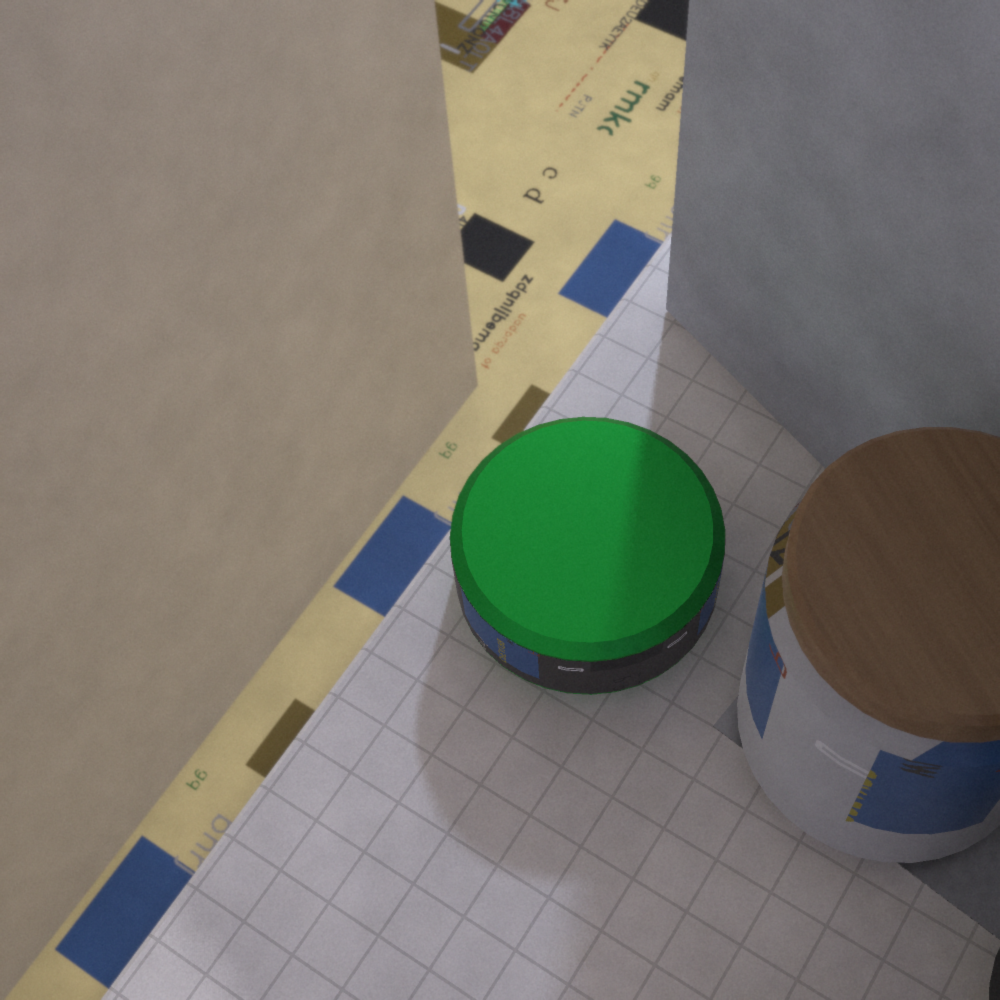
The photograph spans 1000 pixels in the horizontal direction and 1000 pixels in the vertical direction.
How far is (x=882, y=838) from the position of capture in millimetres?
422

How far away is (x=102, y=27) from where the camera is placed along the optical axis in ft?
2.243

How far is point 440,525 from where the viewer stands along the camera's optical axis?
4.050 feet

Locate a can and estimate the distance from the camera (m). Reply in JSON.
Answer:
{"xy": [587, 554], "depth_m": 0.461}

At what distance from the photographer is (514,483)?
0.474 m

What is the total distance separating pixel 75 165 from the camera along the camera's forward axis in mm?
712

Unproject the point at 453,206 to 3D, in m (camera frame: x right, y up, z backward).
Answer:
(-0.033, 0.210, -1.089)

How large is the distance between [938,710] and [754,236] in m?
0.172

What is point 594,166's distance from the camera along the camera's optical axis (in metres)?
1.411

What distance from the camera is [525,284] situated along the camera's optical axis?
1.349 m

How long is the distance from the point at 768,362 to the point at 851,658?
16.5cm

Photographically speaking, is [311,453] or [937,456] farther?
[311,453]

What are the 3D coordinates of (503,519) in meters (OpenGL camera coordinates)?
(0.001, -0.006, -0.468)

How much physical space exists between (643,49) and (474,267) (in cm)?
30.6

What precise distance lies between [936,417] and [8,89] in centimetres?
42.7

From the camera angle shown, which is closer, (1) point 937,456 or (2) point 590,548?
(1) point 937,456

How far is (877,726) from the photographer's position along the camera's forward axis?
0.369 metres

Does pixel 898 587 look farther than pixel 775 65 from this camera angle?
No
